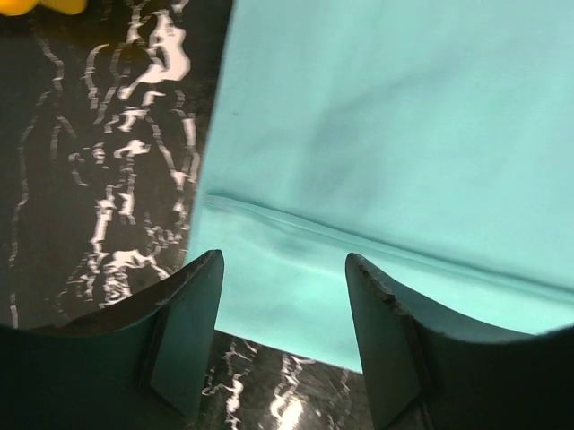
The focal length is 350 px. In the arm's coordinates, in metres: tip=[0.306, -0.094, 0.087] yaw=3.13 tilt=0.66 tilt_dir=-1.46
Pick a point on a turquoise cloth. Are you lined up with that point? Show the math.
Turquoise cloth: at (397, 132)
Spot straight below the gripper: (296, 221)
Error right in the image: about 0.060 m
Error up in the image: about 0.057 m
Image right, in the arm's axes = (cos(yaw), sin(yaw)) = (cos(3.13), sin(3.13)) = (-1.000, 0.012)
Image up, in the arm's axes = (-sin(yaw), cos(yaw)) = (-0.012, -1.000)
Move = error right * image right + error up * image up = 0.060 * (-1.000, 0.012) + 0.057 * (-0.012, -1.000) = (-0.061, -0.056) m
Goal = tip + move = (0.306, -0.094) + (-0.061, -0.056) = (0.245, -0.150) m
Distance to move = sqrt((-0.061)^2 + (-0.056)^2) = 0.083 m
Lined up (within 0.02 m)? 0.083 >= 0.02, so no
